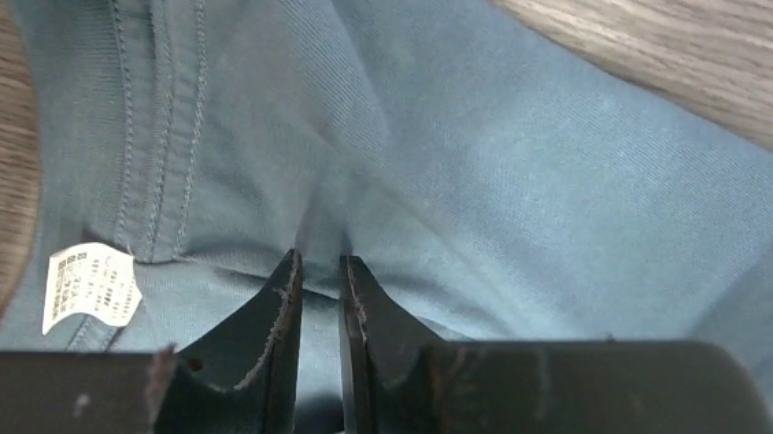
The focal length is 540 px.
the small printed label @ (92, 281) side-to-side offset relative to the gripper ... Left 65 mm.
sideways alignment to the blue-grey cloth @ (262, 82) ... Left 14 mm.
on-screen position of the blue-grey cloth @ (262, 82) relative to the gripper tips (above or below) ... Above.
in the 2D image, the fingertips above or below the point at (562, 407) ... Above.
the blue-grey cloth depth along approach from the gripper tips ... 21 mm.
